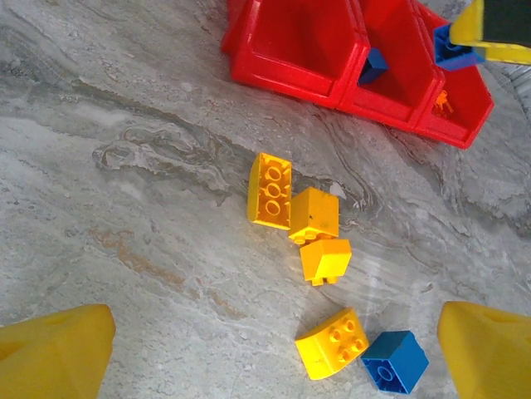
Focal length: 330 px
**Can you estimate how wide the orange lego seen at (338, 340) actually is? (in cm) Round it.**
Around 3 centimetres

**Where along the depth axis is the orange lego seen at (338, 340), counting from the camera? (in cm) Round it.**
Around 25 centimetres

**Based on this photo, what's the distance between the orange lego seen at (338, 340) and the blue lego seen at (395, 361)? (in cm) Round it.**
Around 5 centimetres

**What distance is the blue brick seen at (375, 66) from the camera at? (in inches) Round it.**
Around 16 inches

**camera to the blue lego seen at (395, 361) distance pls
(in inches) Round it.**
Around 10 inches

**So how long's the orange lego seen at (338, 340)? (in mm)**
Around 57 millimetres

